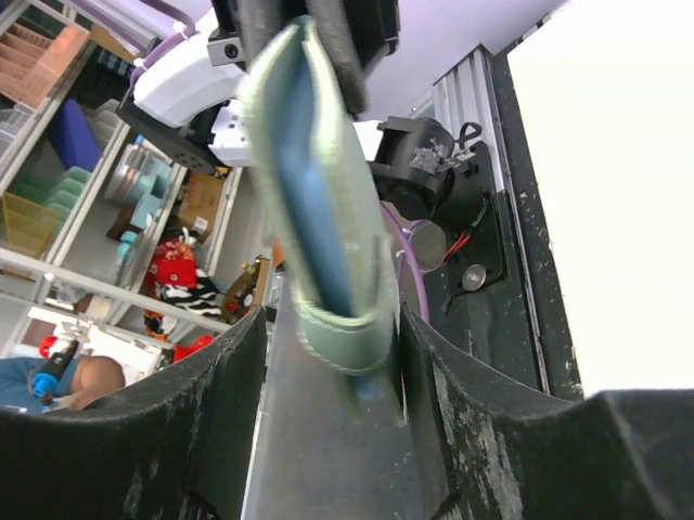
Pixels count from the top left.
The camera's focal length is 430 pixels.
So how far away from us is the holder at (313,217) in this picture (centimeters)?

9.6 centimeters.

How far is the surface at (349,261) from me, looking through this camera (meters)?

0.101 meters.

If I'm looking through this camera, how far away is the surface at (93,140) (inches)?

81.2 inches.

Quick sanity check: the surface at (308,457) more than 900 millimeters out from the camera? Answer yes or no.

No.

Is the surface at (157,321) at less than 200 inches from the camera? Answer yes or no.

Yes.

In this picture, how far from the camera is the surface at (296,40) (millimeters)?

106 millimeters.

